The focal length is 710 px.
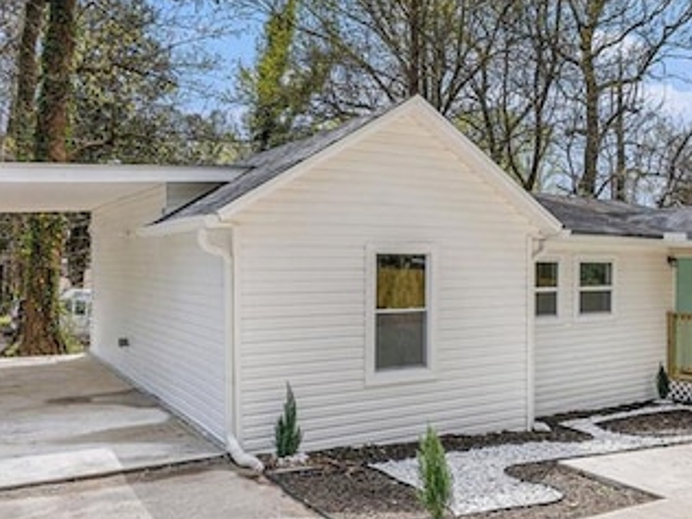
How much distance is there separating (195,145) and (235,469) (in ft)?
46.0

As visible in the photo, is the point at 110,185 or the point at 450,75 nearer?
the point at 110,185

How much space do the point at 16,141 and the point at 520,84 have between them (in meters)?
12.1

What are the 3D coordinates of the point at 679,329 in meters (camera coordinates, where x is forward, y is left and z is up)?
(11.32, -5.58, -1.17)

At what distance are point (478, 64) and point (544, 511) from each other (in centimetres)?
1351

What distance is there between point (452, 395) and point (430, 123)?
3.15 meters

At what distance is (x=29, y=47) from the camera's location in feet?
53.9

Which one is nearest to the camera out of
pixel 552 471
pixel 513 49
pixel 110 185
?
pixel 552 471

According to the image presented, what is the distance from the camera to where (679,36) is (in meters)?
17.4

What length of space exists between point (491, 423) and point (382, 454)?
1795 mm

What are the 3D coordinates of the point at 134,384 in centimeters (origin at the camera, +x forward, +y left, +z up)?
(1133, 323, -195)

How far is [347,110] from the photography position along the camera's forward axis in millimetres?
17854

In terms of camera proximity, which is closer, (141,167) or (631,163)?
(141,167)

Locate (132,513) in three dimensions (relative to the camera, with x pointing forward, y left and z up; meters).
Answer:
(5.57, 1.62, -1.96)

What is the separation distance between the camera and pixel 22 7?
16973 millimetres

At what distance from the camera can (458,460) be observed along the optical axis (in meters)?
7.19

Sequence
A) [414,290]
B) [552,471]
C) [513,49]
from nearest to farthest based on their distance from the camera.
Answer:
1. [552,471]
2. [414,290]
3. [513,49]

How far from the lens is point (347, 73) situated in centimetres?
1740

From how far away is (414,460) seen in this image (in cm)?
723

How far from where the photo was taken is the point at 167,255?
9.59m

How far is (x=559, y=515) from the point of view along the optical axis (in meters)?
5.39

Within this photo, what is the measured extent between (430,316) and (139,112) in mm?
13890
